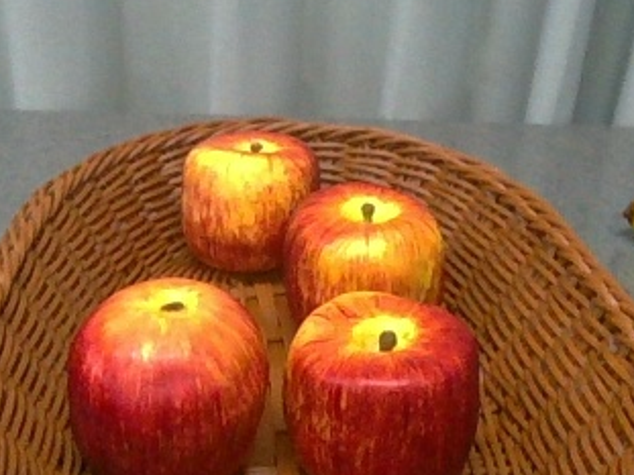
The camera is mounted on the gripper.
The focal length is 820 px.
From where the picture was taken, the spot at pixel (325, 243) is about 327 millimetres away.
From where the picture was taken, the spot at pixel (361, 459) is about 255 millimetres away.
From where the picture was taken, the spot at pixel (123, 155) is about 416 millimetres away.
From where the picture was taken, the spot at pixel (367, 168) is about 444 millimetres away.
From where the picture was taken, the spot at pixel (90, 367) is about 250 millimetres away.
